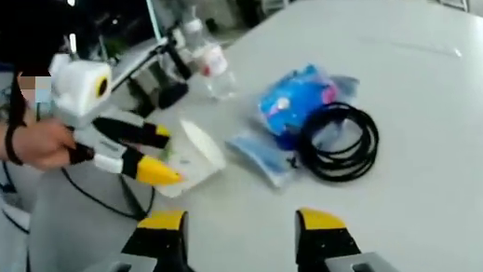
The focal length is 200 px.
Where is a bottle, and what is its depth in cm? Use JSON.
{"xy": [210, 62], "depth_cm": 36.2}
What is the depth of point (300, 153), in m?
0.23
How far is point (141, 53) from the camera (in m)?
0.50
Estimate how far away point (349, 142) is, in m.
0.23
